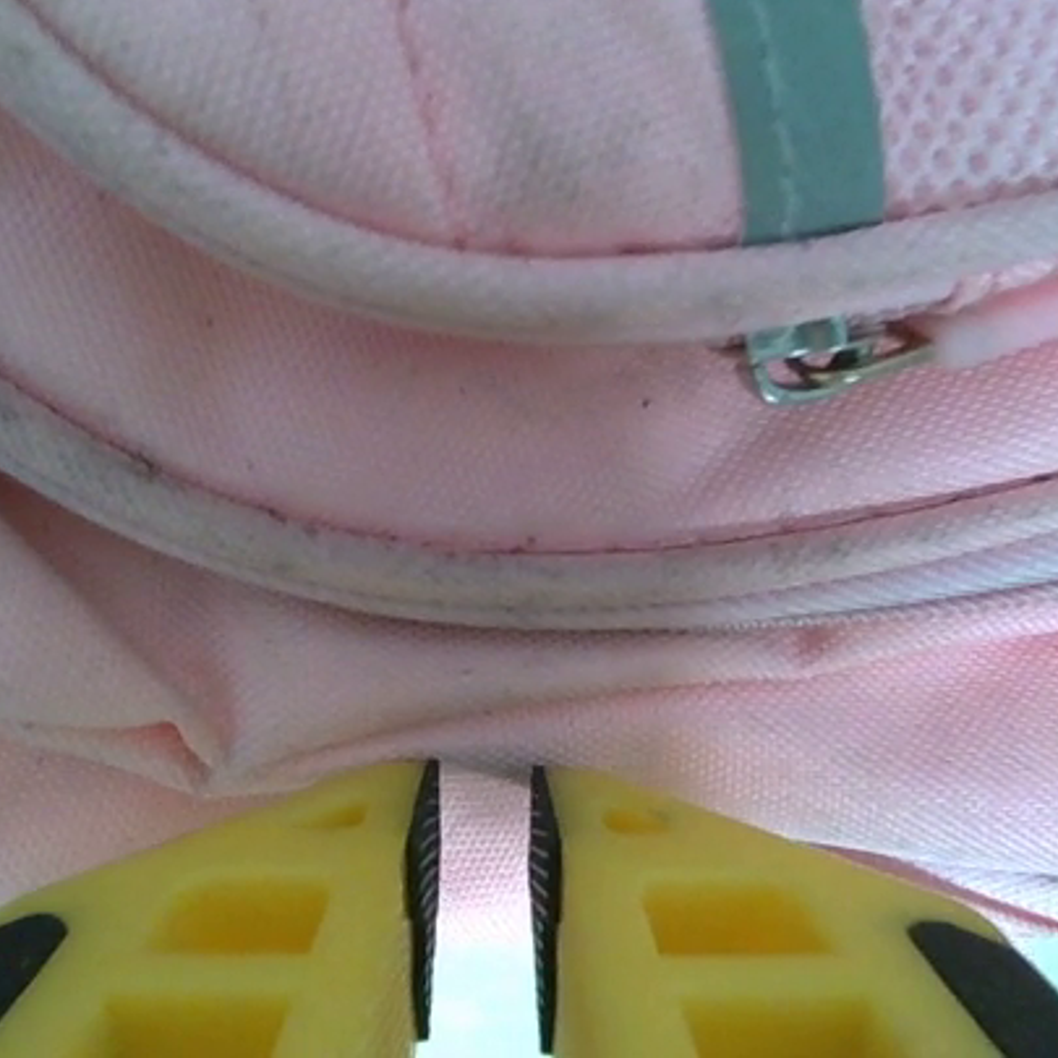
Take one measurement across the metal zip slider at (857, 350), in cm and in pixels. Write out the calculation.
Physical size ≈ 1.1 cm
Edges: (753, 373), (924, 337)
Size in pixels = sqrt((924 - 753)^2 + (373 - 337)^2) = 175 px
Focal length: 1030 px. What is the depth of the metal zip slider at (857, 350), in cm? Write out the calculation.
Depth = focal length * physical size / size in pixels = 1030 * 1.1 / 175 = 6.5 cm
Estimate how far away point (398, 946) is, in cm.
6.3
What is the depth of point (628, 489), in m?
0.07
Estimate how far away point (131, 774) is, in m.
0.09
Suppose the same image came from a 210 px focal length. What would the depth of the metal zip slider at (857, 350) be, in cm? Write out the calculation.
Depth = focal length * physical size / size in pixels = 210 * 1.1 / 175 = 1.3 cm
